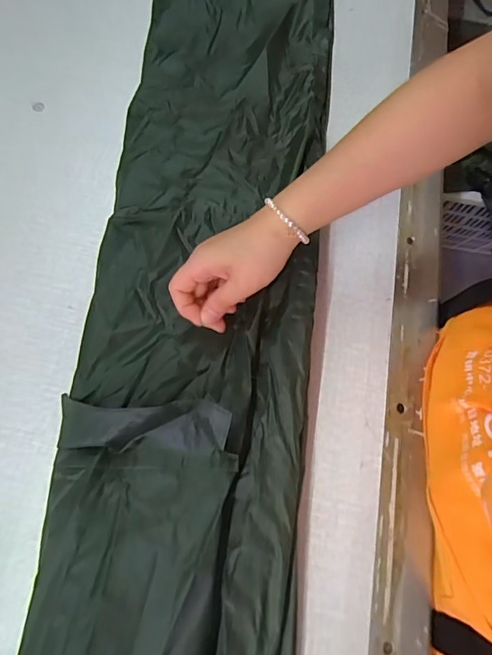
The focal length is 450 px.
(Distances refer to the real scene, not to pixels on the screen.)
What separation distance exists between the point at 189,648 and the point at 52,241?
0.378 m

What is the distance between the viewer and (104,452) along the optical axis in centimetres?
39.4

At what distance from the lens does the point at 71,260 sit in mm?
484

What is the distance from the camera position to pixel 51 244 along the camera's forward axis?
0.487 m

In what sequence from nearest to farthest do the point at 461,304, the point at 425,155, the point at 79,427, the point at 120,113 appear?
1. the point at 425,155
2. the point at 79,427
3. the point at 461,304
4. the point at 120,113

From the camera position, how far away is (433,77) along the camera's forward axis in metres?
0.300

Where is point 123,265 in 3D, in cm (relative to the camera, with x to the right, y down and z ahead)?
(-11.8, -6.4, 43.2)

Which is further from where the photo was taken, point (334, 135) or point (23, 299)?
point (334, 135)

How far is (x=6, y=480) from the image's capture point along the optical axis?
43.9 cm

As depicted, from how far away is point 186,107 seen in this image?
0.489m

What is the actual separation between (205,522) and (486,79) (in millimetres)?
387

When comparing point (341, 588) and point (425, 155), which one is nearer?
point (425, 155)

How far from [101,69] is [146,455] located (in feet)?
1.538

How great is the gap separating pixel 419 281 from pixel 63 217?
0.401 metres

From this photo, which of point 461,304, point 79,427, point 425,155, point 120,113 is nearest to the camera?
point 425,155

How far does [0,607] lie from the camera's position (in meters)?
0.419

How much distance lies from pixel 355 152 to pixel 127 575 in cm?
35.5

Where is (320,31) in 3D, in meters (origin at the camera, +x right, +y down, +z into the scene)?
(0.101, -0.402, 0.533)

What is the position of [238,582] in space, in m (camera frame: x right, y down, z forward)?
(-0.004, 0.182, 0.383)

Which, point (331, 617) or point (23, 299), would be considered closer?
point (331, 617)

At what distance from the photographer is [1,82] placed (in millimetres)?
525

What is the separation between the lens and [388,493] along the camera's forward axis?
43.4 cm

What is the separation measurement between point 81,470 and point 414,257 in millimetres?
381
